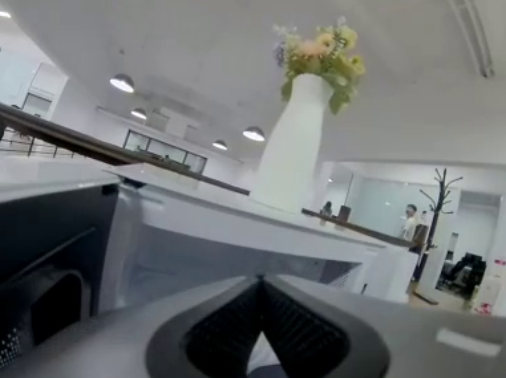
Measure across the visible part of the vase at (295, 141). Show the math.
Real span ≈ 8.3 cm
Endpoints: (271, 134), (318, 148)
Span in the image = √((318 − 271)² + (148 − 134)²) = 49 px
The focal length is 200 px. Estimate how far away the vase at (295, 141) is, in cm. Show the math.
Depth = focal length × real span / span in the image = 200 × 8.3 / 49 = 33.9 cm
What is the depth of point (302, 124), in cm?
32.0
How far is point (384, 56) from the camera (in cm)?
239.4
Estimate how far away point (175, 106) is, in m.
5.425
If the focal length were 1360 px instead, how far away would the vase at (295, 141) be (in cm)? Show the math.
Depth = focal length × real span / span in the image = 1360 × 8.3 / 49 = 230.4 cm
